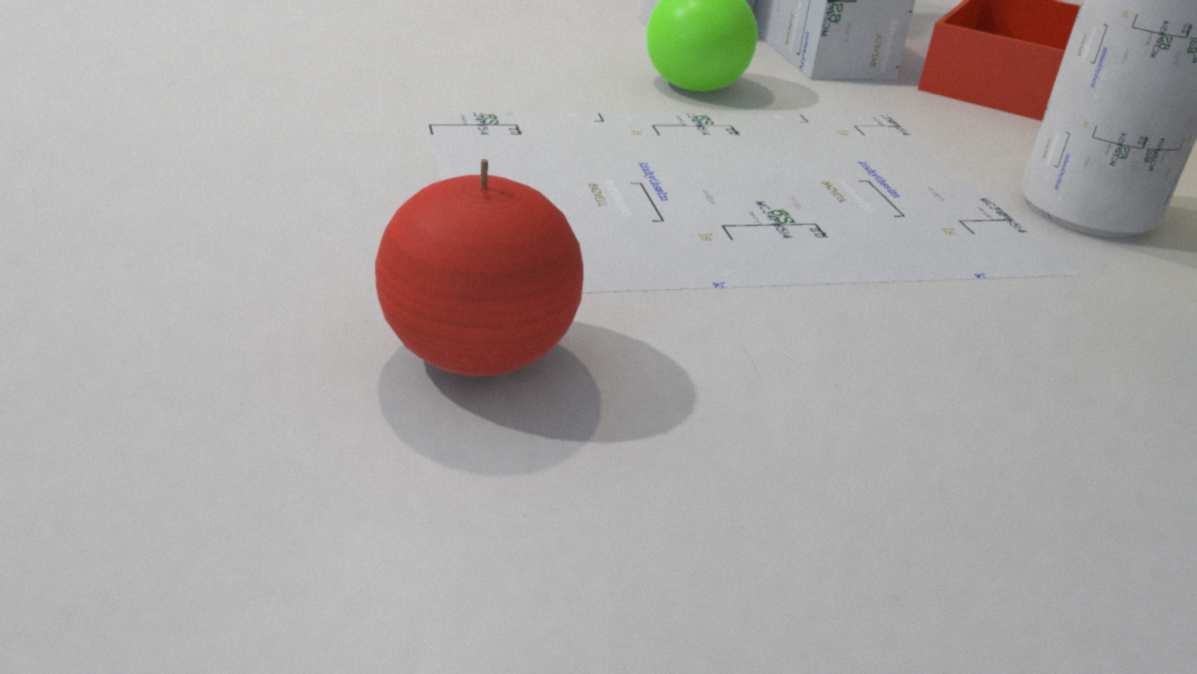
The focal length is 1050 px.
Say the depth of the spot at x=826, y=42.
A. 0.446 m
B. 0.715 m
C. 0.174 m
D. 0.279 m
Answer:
B. 0.715 m
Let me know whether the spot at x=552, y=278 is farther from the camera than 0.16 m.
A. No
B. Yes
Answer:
B. Yes
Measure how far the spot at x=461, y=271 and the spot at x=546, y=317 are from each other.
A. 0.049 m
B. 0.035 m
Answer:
B. 0.035 m
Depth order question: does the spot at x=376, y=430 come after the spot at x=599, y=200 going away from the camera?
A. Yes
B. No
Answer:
B. No
